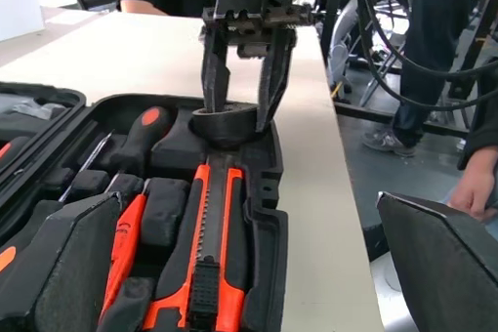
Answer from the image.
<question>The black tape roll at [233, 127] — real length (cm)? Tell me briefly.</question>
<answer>At its longest, the black tape roll at [233, 127] measures roughly 4.8 centimeters.</answer>
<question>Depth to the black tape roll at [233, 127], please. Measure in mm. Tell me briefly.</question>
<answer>The distance between the lens and the black tape roll at [233, 127] is 263 millimeters.</answer>
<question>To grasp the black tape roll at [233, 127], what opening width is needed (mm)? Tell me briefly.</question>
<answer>The width across the black tape roll at [233, 127] works out to 26 millimeters.</answer>
